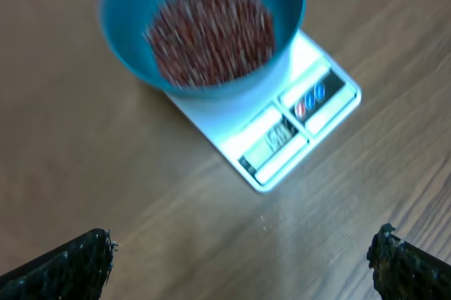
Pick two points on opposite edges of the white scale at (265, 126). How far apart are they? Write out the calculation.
Physical span ~ 15.2 cm
Edges: (215, 146), (319, 48)
Span in pixels = sqrt((319 - 215)**2 + (146 - 48)**2) = 143 px
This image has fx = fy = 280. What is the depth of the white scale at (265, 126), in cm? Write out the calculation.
Distance = focal length * physical span / span in pixels = 280 * 15.2 / 143 = 29.8 cm
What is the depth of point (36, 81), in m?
0.326
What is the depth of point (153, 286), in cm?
27.1
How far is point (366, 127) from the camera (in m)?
0.296
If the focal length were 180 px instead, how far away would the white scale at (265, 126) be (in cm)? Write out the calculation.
Distance = focal length * physical span / span in pixels = 180 * 15.2 / 143 = 19.1 cm
